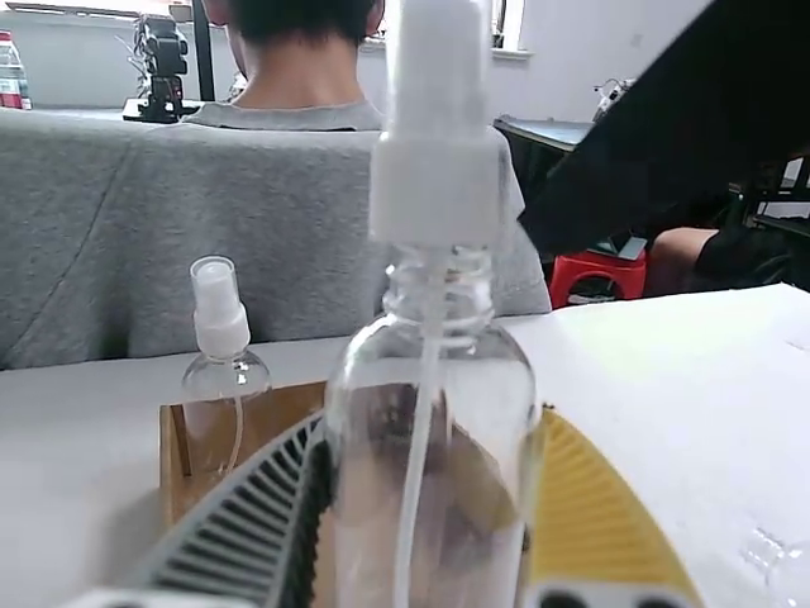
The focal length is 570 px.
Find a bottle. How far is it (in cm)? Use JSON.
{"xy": [225, 383], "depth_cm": 31.0}
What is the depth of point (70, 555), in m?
0.304
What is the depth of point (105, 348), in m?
0.499
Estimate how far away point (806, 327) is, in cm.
63.9
